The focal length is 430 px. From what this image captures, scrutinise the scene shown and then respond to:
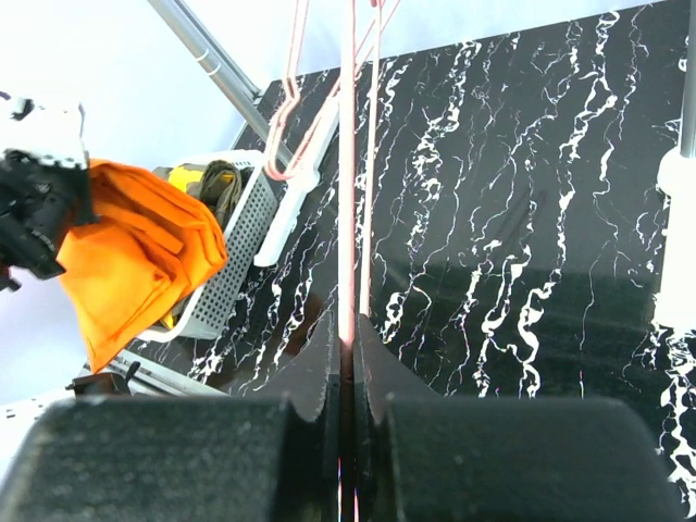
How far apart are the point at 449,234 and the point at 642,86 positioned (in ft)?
1.021

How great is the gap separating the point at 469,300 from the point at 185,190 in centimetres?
52.3

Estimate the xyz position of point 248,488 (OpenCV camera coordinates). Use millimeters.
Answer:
(-7, 16, 30)

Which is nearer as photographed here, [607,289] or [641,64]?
[607,289]

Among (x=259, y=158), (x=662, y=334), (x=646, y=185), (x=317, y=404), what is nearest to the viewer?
(x=317, y=404)

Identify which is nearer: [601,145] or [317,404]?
[317,404]

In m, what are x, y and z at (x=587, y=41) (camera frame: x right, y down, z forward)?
(0.350, -0.333, 0.626)

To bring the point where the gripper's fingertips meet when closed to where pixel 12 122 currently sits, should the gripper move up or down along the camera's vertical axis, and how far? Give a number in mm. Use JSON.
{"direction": "up", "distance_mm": 160}

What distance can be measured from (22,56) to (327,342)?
0.900m

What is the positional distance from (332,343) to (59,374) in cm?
92.2

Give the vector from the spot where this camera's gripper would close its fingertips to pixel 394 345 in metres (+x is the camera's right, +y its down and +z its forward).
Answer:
(0.055, 0.081, 0.391)

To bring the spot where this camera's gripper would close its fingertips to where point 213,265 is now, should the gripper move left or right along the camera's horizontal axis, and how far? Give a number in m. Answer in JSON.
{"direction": "left", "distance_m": 0.193}

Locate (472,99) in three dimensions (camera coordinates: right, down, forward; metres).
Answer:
(0.194, -0.268, 0.683)

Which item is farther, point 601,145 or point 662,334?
point 601,145

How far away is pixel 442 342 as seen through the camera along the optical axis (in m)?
0.512

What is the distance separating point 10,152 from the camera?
0.411 metres

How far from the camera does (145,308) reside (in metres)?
0.600

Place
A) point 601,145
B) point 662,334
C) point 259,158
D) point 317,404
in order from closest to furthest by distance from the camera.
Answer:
point 317,404 < point 662,334 < point 601,145 < point 259,158

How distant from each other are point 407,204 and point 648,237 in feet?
1.011

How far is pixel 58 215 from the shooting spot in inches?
17.28

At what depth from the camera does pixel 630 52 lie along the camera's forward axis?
0.580 m

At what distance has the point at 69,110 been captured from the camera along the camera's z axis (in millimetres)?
445

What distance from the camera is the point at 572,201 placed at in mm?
516

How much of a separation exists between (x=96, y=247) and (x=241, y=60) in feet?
2.219

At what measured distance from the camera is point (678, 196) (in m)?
0.442

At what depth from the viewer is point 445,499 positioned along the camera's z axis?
0.095 feet

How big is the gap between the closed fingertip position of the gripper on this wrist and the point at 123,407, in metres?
0.117
